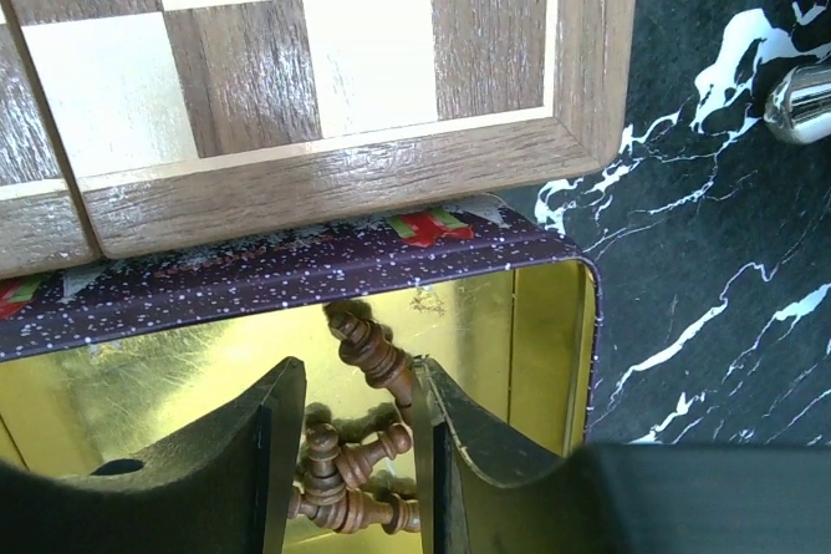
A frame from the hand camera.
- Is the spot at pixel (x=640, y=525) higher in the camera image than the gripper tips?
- No.
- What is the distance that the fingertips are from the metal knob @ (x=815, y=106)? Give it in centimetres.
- 17.0 cm.
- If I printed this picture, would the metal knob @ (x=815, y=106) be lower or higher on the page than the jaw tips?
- Higher.
